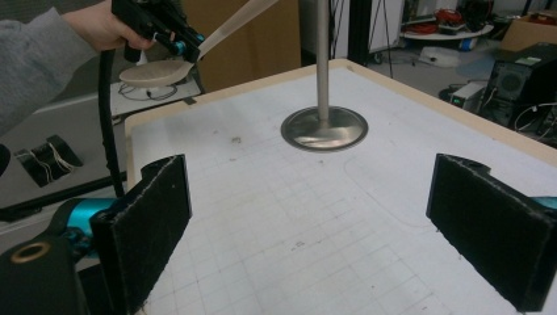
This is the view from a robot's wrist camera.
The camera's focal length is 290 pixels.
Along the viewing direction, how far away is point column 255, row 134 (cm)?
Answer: 49.7 cm
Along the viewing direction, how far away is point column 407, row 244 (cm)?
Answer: 29.4 cm
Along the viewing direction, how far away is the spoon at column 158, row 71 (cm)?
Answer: 43.1 cm
